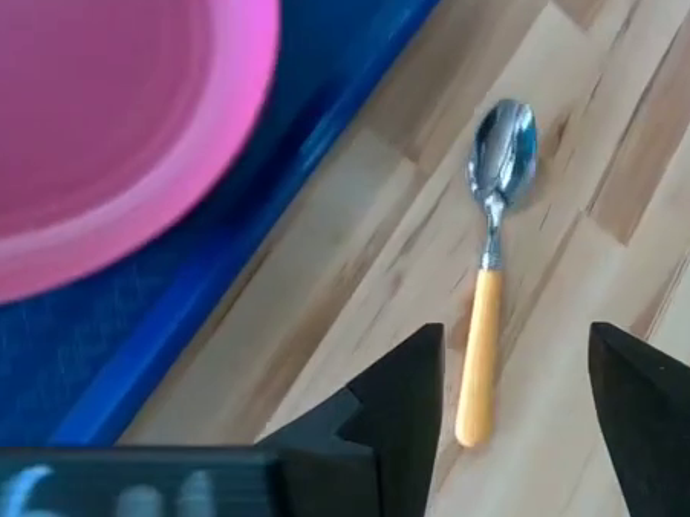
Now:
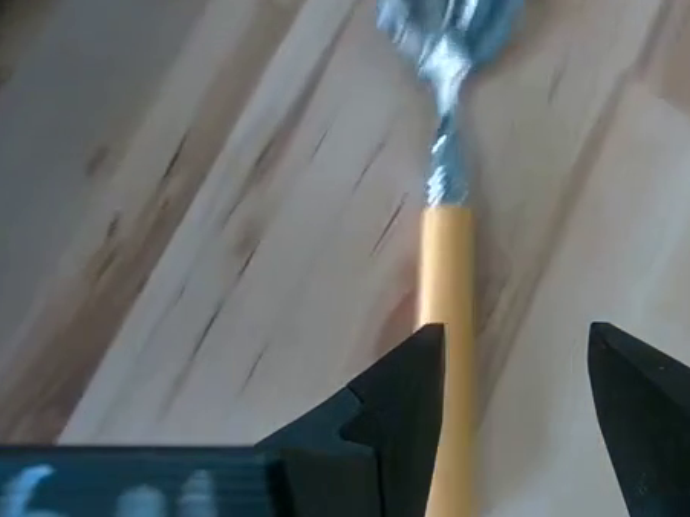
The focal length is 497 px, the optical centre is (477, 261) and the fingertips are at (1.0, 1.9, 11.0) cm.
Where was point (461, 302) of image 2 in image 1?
[492, 319]
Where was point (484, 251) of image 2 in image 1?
[505, 295]
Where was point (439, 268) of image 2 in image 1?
[482, 301]
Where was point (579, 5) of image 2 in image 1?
[561, 179]
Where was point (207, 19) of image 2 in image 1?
[393, 177]
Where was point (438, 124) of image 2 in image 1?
[488, 232]
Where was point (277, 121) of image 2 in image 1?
[415, 227]
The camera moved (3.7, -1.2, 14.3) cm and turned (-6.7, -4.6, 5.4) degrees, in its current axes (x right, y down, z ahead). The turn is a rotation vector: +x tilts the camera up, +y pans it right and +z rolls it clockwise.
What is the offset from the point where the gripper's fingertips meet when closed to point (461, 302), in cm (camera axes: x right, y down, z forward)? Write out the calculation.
In image 1: (492, 319)
Lens distortion: small
Corrected for the turn = (492, 319) rotated by (6.7, 4.6, -5.4) degrees = (535, 257)
Disparity in x = 535 - 461 = 74 px
Pixels from centre = 535 - 477 = 58 px
Depth = (focal length * move right - pixels from centre * move ahead) / disparity = (497 * 3.7 - 58 * 14.3) / 74 = (1838.9 - 829.4) / 74 = 1009.5 / 74 = 13.6 cm
Right of the camera = (x - centre x) * depth / focal length = (461 - 477) * 13.6 / 497 = -0.4 cm
Down from the camera = (y - centre y) * depth / focal length = (302 - 261) * 13.6 / 497 = 1.1 cm
From the fingertips = (right, down, depth) - fingertips = (-0.4, 1.1, 13.6) - (1.0, 1.9, 11.0) = (-1.4, -0.8, 2.6) cm
Between the fingers? no
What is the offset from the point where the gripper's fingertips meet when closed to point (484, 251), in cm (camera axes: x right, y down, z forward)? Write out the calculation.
In image 1: (505, 295)
Lens distortion: small
Corrected for the turn = (505, 295) rotated by (6.7, 4.6, -5.4) degrees = (546, 232)
Disparity in x = 546 - 484 = 62 px
Pixels from centre = 546 - 477 = 69 px
Depth = (focal length * move right - pixels from centre * move ahead) / disparity = (497 * 3.7 - 69 * 14.3) / 62 = (1838.9 - 986.7) / 62 = 852.2 / 62 = 13.7 cm
Right of the camera = (x - centre x) * depth / focal length = (484 - 477) * 13.7 / 497 = 0.2 cm
Down from the camera = (y - centre y) * depth / focal length = (251 - 261) * 13.7 / 497 = -0.3 cm
From the fingertips = (right, down, depth) - fingertips = (0.2, -0.3, 13.7) - (1.0, 1.9, 11.0) = (-0.8, -2.2, 2.7) cm
Between the fingers? no
